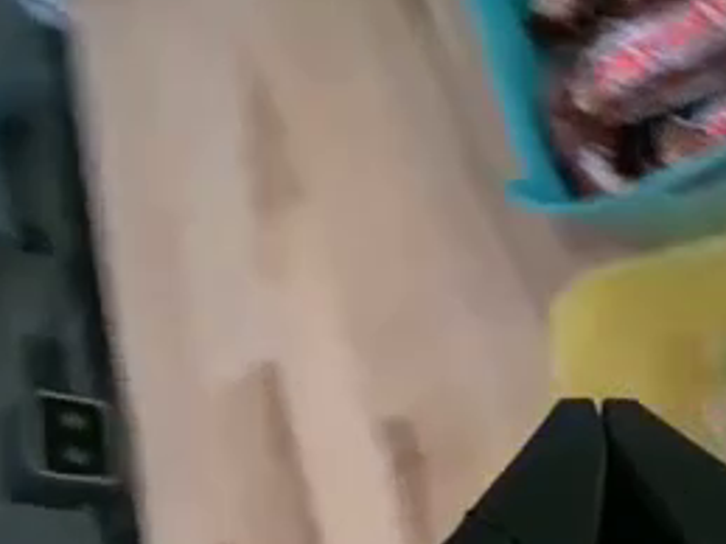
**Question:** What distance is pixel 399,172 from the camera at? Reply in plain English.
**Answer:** Pixel 399,172 sits 16.9 in from the camera.

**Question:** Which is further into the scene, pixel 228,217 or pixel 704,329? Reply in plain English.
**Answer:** Of pixel 228,217 and pixel 704,329, the one sitting further away is pixel 228,217.

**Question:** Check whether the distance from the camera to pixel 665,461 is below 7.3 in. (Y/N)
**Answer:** Y

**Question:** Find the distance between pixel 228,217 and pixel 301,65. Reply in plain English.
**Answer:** The estimated distance from pixel 301,65 to pixel 228,217 is 3.5 in.

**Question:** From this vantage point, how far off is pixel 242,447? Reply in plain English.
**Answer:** The depth of pixel 242,447 is 17.0 in.

